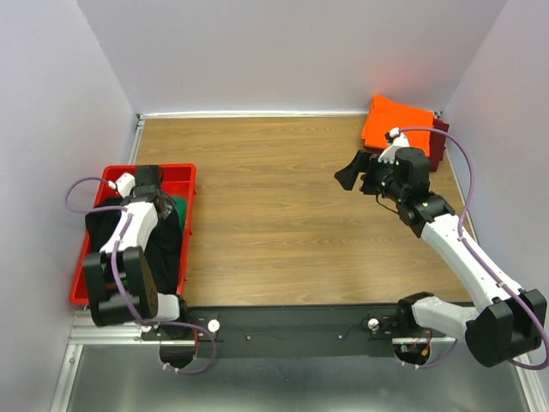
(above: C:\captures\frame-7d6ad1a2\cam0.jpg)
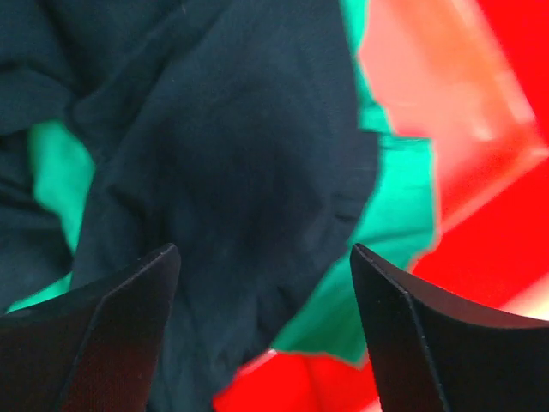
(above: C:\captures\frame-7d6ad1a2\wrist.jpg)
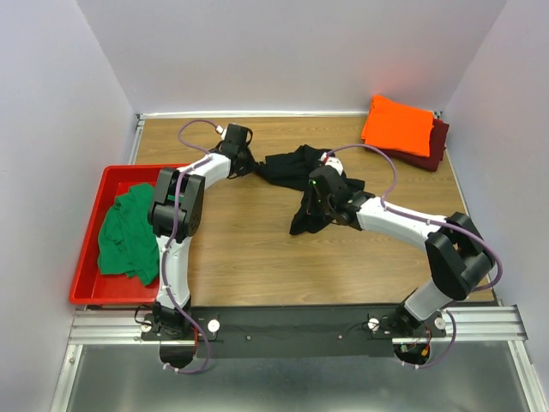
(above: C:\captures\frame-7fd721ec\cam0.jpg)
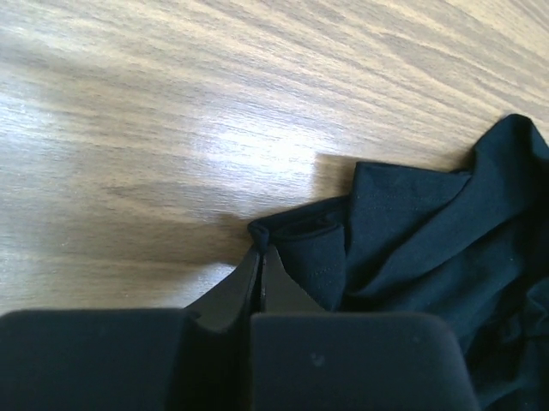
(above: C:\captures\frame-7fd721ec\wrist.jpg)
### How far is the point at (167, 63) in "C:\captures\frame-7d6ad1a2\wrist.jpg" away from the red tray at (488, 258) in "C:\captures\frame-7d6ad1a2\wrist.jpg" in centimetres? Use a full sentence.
Going straight from the point at (167, 63) in "C:\captures\frame-7d6ad1a2\wrist.jpg" to the red tray at (488, 258) in "C:\captures\frame-7d6ad1a2\wrist.jpg" covers 19.7 cm.

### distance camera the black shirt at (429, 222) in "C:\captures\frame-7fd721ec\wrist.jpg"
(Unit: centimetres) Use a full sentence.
The camera sees the black shirt at (429, 222) in "C:\captures\frame-7fd721ec\wrist.jpg" at a depth of 18.0 cm.

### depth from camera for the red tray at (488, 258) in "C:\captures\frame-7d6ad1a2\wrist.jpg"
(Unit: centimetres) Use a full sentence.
The red tray at (488, 258) in "C:\captures\frame-7d6ad1a2\wrist.jpg" appears at a camera distance of 18.3 cm.

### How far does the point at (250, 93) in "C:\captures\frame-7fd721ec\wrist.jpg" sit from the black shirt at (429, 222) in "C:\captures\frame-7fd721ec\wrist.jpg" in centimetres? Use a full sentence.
Measured point to point, the black shirt at (429, 222) in "C:\captures\frame-7fd721ec\wrist.jpg" and the point at (250, 93) in "C:\captures\frame-7fd721ec\wrist.jpg" are 11.6 cm apart.

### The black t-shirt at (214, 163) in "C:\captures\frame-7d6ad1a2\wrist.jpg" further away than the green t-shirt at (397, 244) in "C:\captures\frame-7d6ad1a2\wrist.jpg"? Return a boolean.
False

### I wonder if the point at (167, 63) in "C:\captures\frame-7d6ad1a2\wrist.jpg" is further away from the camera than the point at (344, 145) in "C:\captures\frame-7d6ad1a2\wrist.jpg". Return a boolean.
False

